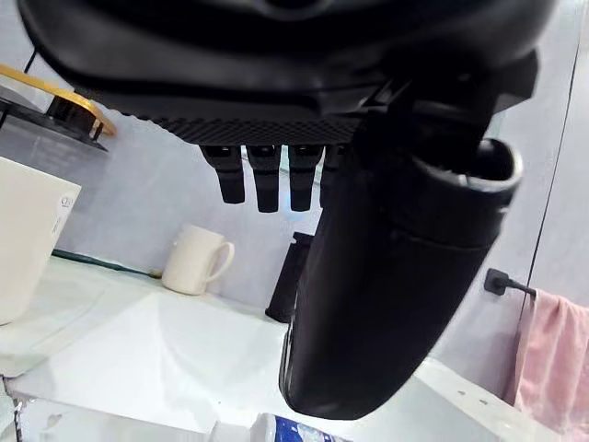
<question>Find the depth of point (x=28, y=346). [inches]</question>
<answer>8.1 in</answer>
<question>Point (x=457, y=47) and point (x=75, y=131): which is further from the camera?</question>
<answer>point (x=75, y=131)</answer>
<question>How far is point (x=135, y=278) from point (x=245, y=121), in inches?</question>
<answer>21.2 in</answer>
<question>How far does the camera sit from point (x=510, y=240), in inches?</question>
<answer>30.1 in</answer>
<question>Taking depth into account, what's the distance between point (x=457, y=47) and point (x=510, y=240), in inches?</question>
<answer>35.2 in</answer>
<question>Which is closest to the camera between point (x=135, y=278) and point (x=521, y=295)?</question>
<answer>point (x=135, y=278)</answer>
